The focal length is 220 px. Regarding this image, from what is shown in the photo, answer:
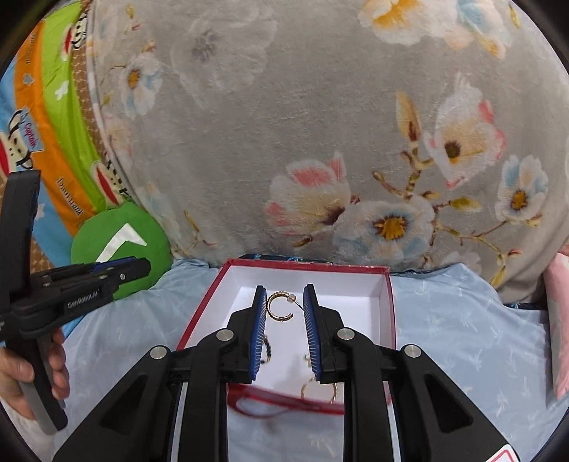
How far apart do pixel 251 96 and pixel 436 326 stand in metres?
0.54

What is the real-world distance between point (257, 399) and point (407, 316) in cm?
32.1

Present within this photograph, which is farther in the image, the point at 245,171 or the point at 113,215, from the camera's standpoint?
the point at 113,215

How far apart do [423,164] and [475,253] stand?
26.6 centimetres

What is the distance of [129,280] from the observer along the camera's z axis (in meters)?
0.15

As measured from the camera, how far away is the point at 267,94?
0.29 m

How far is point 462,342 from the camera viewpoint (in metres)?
0.29

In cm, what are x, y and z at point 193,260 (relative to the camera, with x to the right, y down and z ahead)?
(-29.0, 6.9, 64.4)

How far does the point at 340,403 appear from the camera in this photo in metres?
0.21

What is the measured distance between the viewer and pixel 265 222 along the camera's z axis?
48.3cm

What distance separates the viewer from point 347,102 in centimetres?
27.5

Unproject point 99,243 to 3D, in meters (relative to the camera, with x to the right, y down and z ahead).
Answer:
(-0.574, 0.015, 0.497)

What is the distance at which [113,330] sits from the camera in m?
0.41

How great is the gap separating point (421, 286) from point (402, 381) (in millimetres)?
446

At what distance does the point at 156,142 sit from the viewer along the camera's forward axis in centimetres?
40.9

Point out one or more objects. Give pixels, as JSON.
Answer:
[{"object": "gold C-shaped hoop earring", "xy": [277, 307]}]

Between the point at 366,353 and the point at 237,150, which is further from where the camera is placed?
the point at 237,150

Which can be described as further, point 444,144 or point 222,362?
point 444,144
